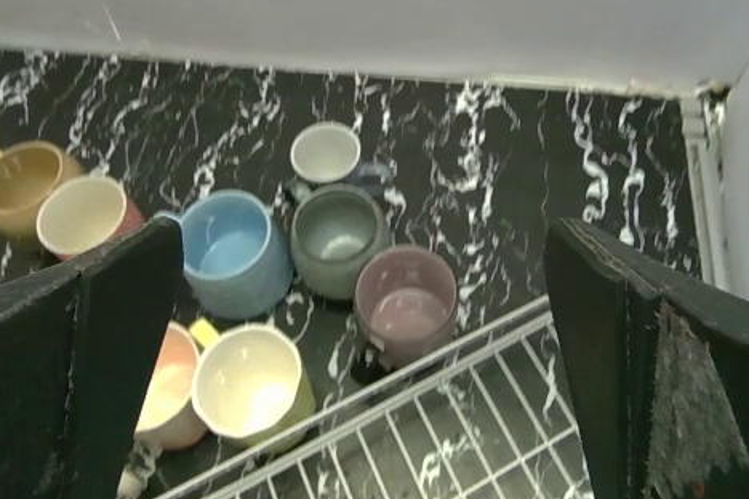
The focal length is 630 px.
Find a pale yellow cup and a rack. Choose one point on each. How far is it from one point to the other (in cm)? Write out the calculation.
Pale yellow cup: pixel (253, 384), depth ~ 47.2 cm
Rack: pixel (429, 448), depth ~ 53.8 cm
Offset in the image plane ~ 15.7 cm
Depth offset = 53.8 - 47.2 = 6.6 cm
Straight-line distance = sqrt(offset in the image plane**2 + depth offset**2) = sqrt(15.7**2 + 6.6**2) = 17.0 cm
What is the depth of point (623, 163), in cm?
69.6
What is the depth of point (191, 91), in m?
0.793
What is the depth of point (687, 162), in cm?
69.3
